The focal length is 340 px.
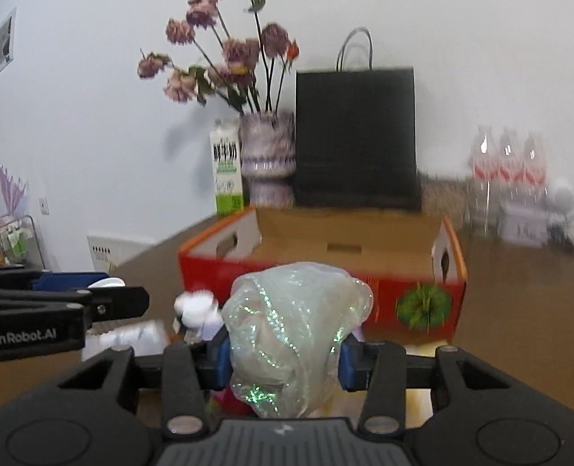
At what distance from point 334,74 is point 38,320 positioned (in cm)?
67.1

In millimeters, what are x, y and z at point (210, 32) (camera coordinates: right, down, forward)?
(-210, -558, 792)

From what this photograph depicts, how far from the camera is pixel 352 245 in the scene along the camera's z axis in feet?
1.825

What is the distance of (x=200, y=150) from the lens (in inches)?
36.45

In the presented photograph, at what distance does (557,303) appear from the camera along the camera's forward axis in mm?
340

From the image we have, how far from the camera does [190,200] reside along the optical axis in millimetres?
990

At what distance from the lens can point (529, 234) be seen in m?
0.536

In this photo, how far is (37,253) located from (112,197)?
0.828 metres

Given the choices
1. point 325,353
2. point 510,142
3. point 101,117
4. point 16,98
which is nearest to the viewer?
point 325,353

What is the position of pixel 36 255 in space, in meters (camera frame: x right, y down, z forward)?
(-1.382, 0.108, 1.467)

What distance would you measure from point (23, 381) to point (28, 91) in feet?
5.215

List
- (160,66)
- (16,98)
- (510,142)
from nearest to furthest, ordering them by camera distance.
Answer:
1. (510,142)
2. (160,66)
3. (16,98)

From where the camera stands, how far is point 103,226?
1.201 m

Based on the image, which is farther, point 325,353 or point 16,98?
point 16,98

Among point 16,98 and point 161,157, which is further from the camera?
point 16,98

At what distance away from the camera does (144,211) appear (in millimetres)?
1083

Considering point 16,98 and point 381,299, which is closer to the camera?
point 381,299

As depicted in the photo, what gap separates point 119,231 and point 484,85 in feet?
4.133

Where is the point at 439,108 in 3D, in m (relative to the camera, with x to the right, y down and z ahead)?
(0.339, -0.281, 0.658)

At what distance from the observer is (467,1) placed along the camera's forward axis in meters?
0.540

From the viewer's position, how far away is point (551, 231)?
53.6 cm

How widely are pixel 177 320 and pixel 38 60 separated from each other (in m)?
1.547

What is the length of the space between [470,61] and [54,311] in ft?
2.653
